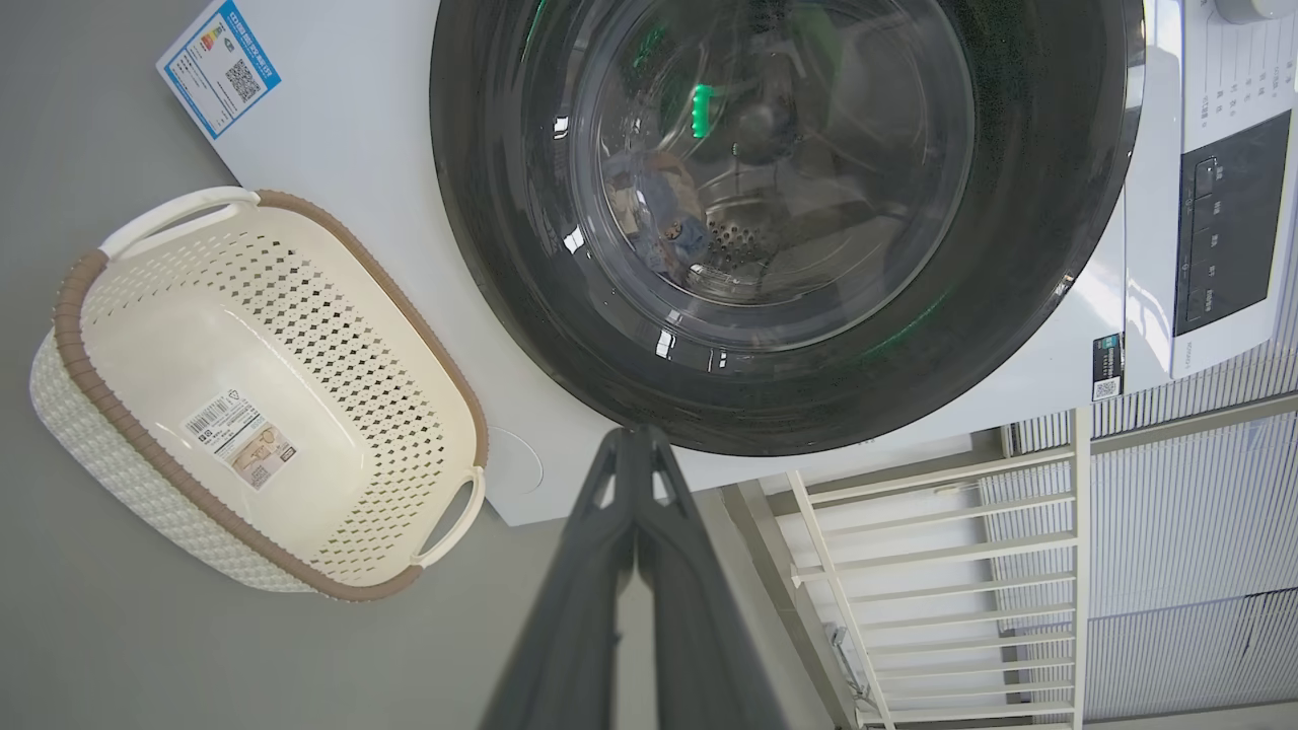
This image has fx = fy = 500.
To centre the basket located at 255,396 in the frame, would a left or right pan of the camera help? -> Left.
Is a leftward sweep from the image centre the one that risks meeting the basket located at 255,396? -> Yes.
